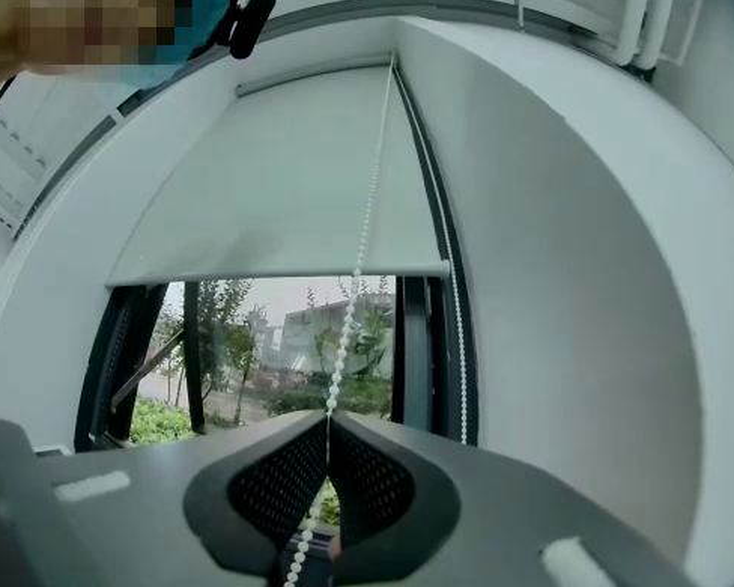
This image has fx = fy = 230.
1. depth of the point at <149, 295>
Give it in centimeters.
The depth is 45.6 cm.
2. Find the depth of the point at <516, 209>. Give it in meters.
Roughly 0.164 m.
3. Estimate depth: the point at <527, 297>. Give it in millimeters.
Estimated at 156 mm.
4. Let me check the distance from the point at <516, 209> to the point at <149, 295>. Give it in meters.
It's about 0.772 m.
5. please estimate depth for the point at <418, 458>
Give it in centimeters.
Depth: 6.5 cm.
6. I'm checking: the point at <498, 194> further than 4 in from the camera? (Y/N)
Y
